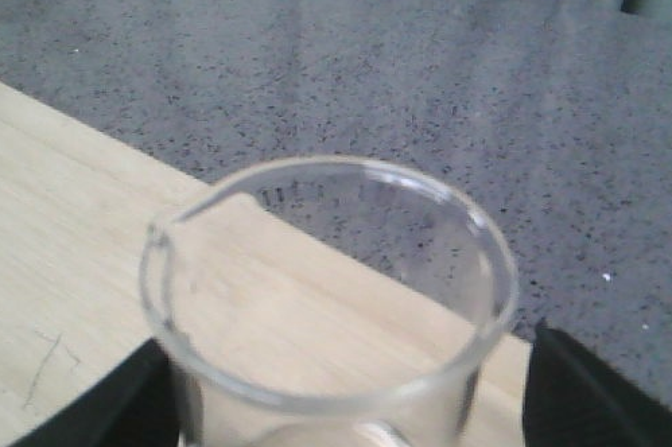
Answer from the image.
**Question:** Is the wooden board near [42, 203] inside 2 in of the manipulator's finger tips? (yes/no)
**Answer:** no

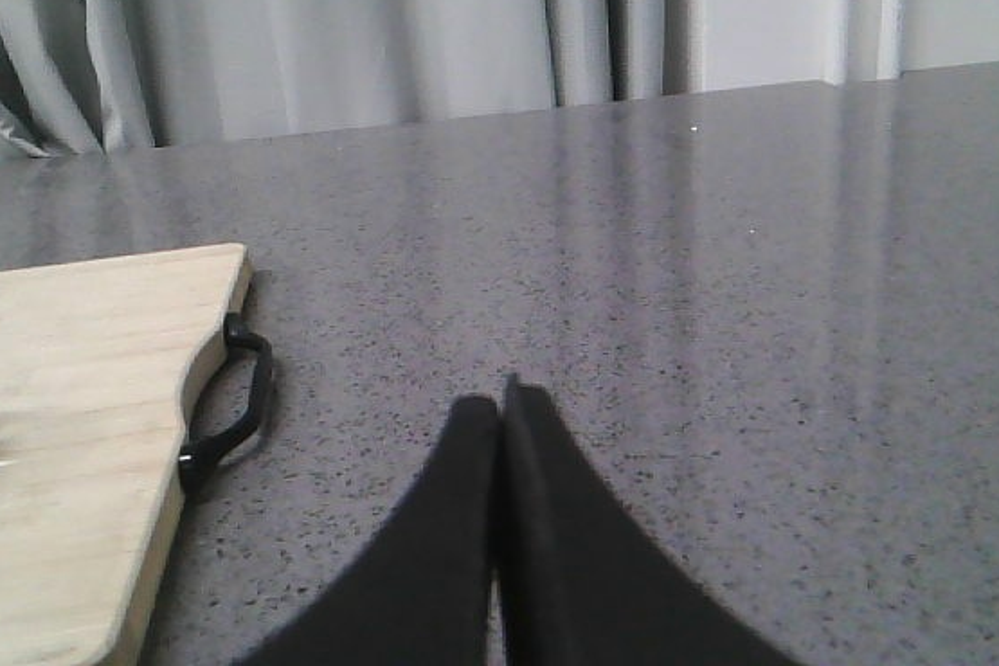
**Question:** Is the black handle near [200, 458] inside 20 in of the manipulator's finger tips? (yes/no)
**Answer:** yes

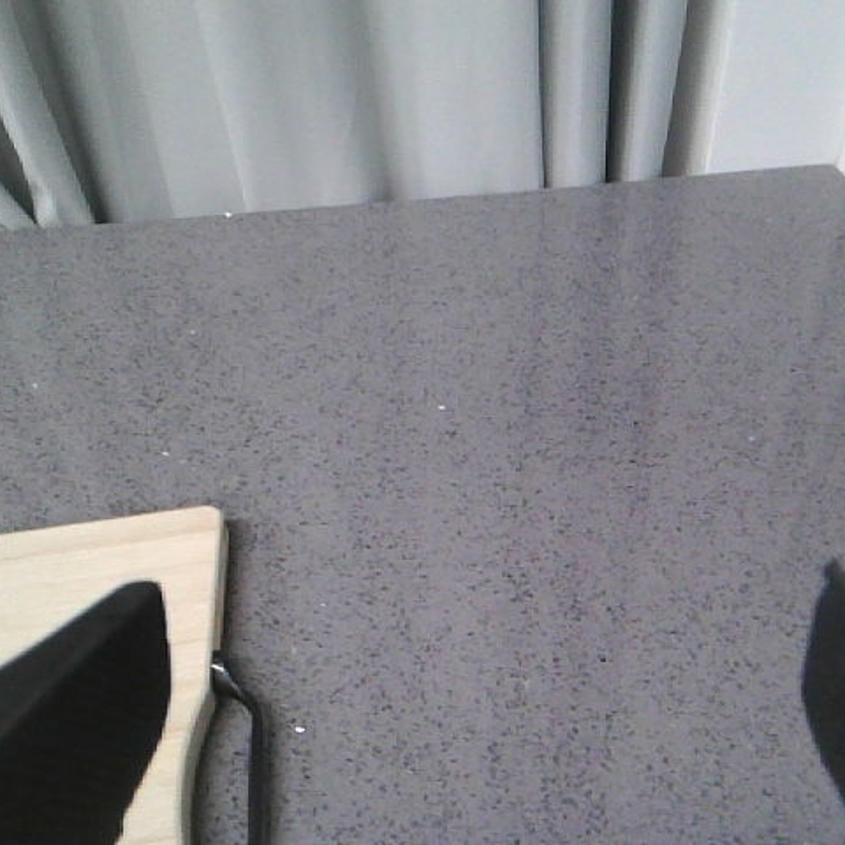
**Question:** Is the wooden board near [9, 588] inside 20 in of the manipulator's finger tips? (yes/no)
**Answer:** yes

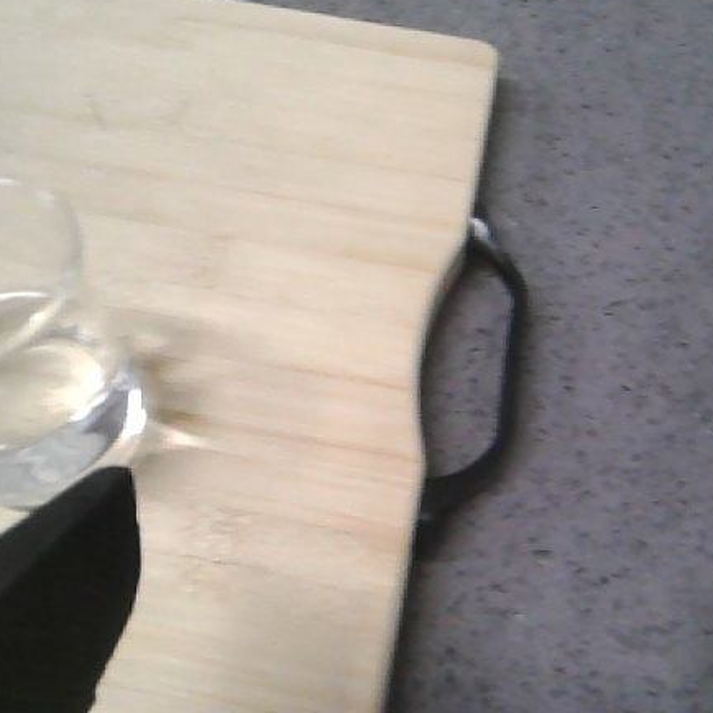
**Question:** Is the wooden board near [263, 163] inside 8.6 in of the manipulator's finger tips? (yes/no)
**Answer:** yes

